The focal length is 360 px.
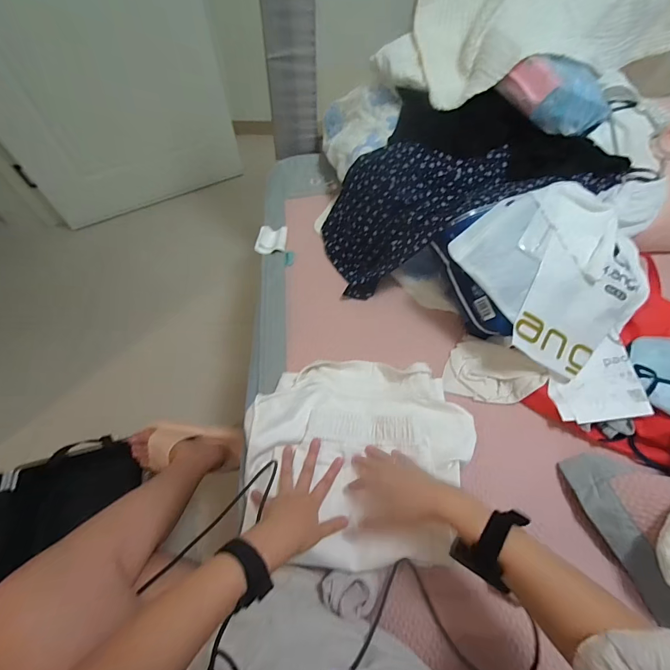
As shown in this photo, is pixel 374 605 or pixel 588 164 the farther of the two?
pixel 588 164

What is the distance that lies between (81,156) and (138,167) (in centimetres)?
22.6

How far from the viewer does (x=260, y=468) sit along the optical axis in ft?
1.909

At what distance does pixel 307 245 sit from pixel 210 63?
1145 mm

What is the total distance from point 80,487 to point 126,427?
0.510 m

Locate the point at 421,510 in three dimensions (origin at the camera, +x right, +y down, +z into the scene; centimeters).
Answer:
(10.5, 20.4, 43.5)

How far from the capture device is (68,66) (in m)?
1.321

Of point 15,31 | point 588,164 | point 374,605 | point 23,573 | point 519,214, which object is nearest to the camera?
point 23,573

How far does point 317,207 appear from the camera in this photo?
0.864 m

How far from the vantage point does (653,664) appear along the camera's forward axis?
0.879 ft

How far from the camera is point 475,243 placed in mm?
577

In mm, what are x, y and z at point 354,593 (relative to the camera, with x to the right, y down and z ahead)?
(29, 340, 503)

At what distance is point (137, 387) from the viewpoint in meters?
1.592

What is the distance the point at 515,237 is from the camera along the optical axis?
57.1 centimetres

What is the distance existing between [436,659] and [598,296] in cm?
57.7

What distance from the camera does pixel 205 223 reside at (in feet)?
5.869

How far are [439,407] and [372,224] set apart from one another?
368mm

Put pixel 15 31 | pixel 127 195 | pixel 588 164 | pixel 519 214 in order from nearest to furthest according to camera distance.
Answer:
pixel 519 214 → pixel 588 164 → pixel 15 31 → pixel 127 195

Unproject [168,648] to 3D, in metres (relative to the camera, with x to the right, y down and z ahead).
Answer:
(-0.132, 0.249, 0.317)

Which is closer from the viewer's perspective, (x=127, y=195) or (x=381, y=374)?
(x=381, y=374)

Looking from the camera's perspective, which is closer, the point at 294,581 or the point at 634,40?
the point at 294,581

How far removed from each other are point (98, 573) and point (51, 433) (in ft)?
3.107

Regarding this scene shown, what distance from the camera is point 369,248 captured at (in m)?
0.715
